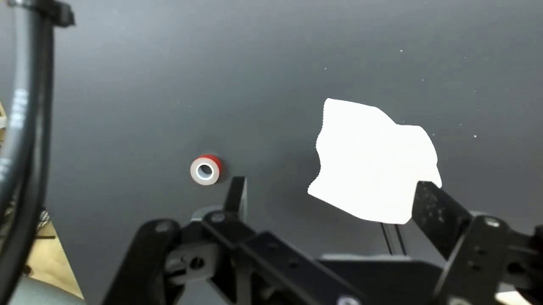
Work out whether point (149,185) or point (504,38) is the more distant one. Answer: Point (149,185).
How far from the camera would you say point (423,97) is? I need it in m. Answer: 0.518 m.
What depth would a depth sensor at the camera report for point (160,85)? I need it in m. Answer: 0.537 m.
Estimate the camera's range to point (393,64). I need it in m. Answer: 0.506 m.
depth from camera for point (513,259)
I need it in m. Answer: 0.112 m.
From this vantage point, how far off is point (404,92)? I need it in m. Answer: 0.518 m.
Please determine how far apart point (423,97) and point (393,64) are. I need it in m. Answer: 0.076 m.
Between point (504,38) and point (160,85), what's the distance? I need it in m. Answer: 0.561 m.
